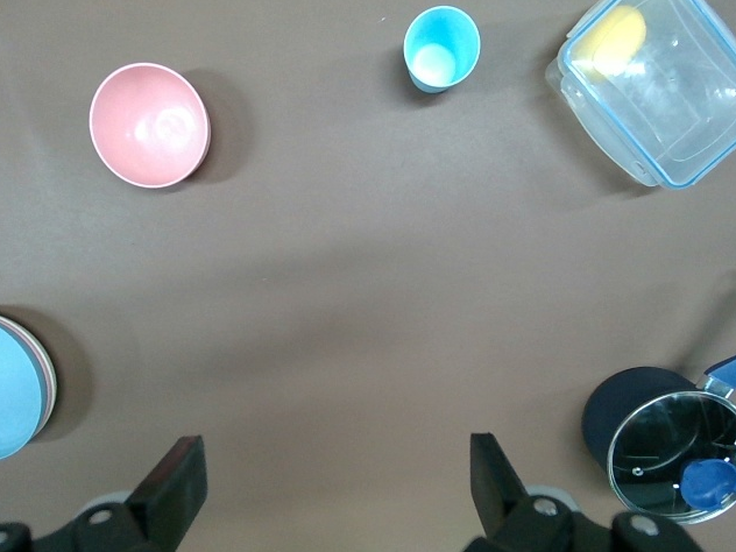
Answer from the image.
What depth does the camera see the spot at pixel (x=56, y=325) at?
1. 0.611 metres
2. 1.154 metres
1
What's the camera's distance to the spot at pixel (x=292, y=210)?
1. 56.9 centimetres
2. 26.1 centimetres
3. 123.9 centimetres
1
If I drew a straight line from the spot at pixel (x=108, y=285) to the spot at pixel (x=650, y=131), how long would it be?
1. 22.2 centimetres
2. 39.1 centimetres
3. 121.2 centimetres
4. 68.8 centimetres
4
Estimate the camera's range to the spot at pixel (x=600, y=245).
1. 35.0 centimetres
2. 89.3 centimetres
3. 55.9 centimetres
3
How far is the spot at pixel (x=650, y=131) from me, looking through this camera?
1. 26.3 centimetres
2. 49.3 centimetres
2
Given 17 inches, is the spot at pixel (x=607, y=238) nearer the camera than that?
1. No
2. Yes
1
